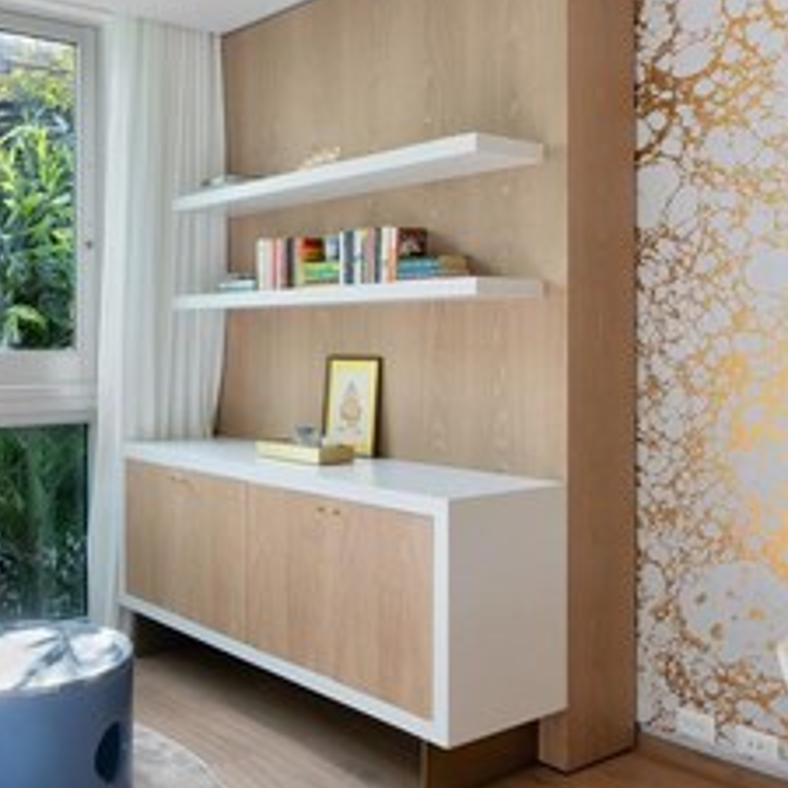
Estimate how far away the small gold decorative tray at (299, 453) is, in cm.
350.7
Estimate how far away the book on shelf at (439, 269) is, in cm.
326.2
